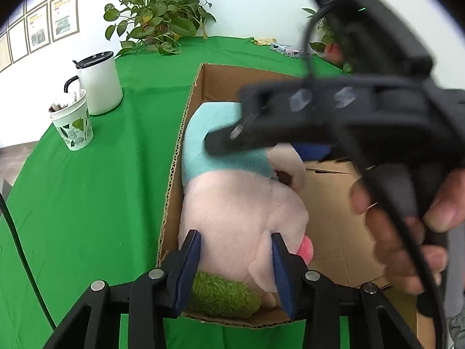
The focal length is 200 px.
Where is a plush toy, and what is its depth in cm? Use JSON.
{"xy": [239, 197], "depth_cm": 12.2}
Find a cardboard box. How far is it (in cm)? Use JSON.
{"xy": [343, 244], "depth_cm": 20.6}
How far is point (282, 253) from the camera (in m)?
0.095
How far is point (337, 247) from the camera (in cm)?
20.3
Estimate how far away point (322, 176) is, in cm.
27.1
